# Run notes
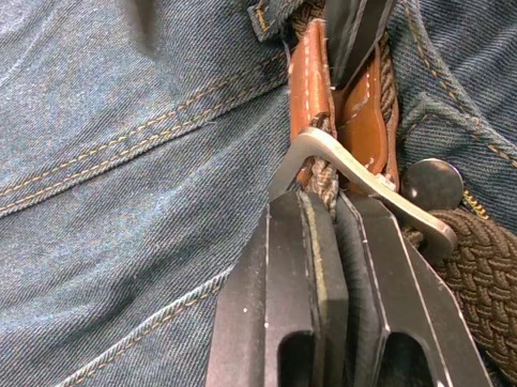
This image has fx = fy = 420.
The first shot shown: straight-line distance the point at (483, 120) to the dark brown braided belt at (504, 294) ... 4.2 centimetres.
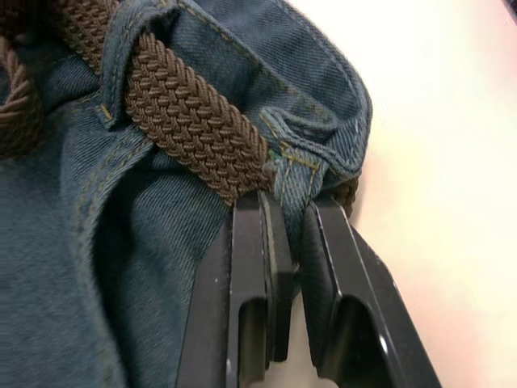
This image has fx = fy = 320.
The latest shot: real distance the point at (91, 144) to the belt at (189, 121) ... 3.6 centimetres.
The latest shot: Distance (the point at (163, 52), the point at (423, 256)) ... 10.8 centimetres.
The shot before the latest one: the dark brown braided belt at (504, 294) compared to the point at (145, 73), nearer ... The dark brown braided belt at (504, 294).
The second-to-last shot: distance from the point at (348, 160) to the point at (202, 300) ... 6.4 centimetres.
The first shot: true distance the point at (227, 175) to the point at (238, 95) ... 2.8 centimetres.
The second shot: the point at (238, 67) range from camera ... 10.2 centimetres.
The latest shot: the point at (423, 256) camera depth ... 11.1 centimetres.
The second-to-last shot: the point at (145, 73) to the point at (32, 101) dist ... 5.7 centimetres.
